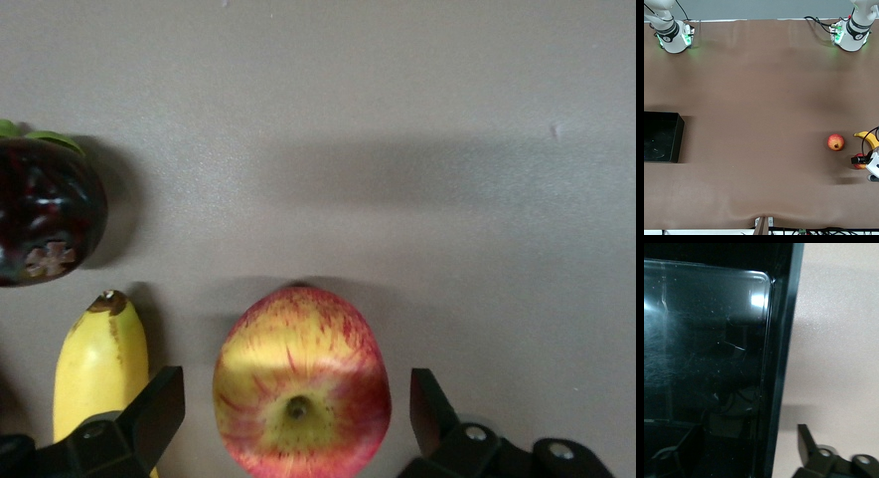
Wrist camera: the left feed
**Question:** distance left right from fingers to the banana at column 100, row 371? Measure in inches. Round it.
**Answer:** Left: 3 in.

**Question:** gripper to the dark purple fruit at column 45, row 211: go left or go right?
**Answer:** Left.

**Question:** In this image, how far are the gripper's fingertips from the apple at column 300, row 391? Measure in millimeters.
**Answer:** 33 mm.

